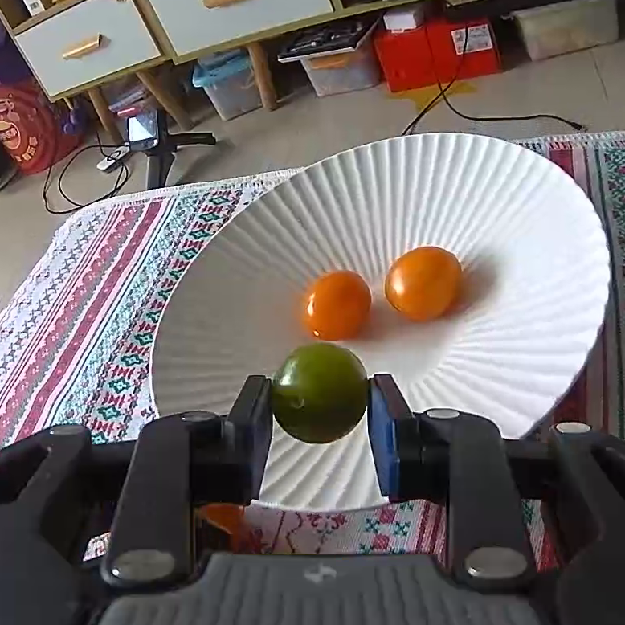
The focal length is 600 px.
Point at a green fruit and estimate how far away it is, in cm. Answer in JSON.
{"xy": [320, 385], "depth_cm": 12.8}
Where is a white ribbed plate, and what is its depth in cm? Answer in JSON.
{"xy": [504, 356], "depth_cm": 22.3}
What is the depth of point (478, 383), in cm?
22.1
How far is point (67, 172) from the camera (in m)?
1.468
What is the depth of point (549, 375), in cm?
19.4
